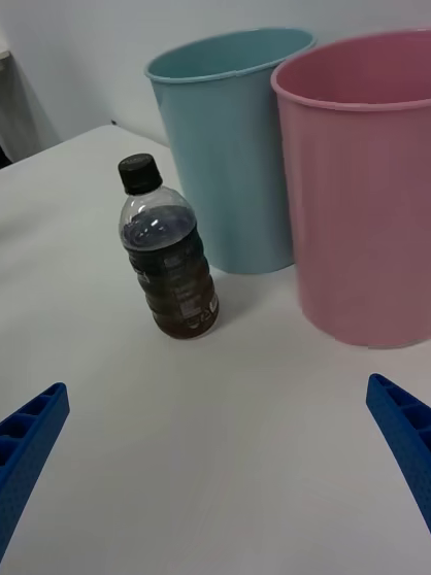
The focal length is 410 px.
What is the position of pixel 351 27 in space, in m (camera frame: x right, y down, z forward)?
(0.128, -0.245, 0.370)

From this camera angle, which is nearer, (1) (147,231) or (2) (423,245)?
(2) (423,245)

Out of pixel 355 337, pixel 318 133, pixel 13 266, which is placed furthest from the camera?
pixel 13 266

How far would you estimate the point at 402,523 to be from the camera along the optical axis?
26.5cm

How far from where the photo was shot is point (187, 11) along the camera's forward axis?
1.768 feet

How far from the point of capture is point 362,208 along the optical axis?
273 millimetres

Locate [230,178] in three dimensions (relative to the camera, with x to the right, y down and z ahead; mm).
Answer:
(14, -105, 388)

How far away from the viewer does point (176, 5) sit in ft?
1.803

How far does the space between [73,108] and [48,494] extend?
1.104 meters

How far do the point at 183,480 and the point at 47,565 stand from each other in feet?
0.351

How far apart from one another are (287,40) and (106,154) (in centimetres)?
51.3

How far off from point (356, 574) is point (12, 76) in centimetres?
185.2

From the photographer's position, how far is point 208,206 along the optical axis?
42.3 cm

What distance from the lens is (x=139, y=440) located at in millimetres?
343

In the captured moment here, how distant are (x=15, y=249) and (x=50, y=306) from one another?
0.558ft

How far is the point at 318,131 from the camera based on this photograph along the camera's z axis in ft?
0.837

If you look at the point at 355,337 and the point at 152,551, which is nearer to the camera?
the point at 152,551

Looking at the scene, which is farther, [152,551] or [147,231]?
[147,231]

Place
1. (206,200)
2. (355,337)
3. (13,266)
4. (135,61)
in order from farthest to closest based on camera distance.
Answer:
1. (135,61)
2. (13,266)
3. (206,200)
4. (355,337)

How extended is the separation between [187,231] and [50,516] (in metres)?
0.246

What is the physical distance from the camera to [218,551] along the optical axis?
273 mm

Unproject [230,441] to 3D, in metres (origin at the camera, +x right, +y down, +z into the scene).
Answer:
(0.012, 0.124, 0.328)

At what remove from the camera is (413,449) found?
0.353ft
